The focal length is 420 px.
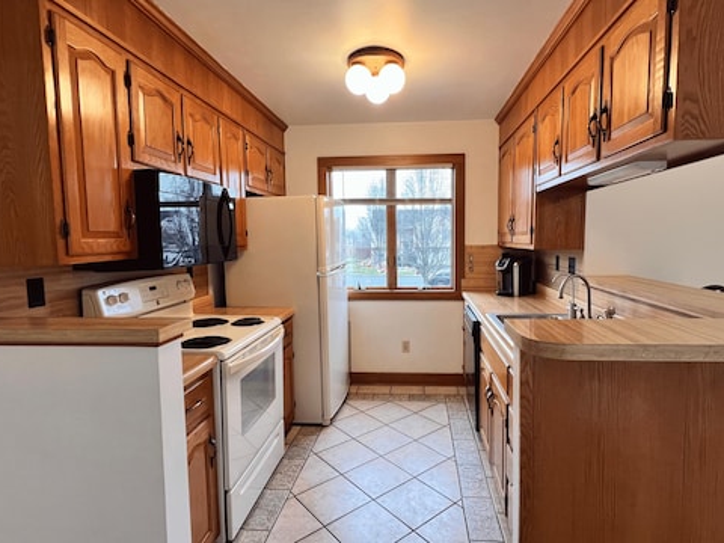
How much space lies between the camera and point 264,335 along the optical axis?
2334mm

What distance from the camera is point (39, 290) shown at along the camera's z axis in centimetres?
168

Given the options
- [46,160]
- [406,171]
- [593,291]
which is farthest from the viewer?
[406,171]

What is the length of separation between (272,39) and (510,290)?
2.41m

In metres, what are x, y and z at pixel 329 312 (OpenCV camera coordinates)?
(-0.23, 0.30, 3.07)

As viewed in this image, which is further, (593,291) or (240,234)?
(240,234)

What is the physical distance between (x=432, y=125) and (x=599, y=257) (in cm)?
185

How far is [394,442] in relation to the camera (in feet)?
9.40

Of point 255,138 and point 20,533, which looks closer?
point 20,533

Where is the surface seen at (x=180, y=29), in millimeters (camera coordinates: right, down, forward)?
(-879, -1171, 2062)

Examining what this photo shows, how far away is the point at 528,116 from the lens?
110 inches

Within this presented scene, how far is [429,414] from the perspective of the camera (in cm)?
331

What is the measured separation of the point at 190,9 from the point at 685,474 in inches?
98.2

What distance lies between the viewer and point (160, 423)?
128cm

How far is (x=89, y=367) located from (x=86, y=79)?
1.01 m

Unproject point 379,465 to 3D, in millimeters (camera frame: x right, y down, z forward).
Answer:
(108, 1185, 2591)

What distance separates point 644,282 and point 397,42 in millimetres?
1840

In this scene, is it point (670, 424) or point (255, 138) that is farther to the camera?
point (255, 138)

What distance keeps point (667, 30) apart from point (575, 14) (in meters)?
0.79

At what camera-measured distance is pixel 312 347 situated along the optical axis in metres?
3.07

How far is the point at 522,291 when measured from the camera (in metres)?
3.35

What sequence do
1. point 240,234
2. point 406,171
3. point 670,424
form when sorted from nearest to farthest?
point 670,424 → point 240,234 → point 406,171

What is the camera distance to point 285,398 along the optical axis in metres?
2.93
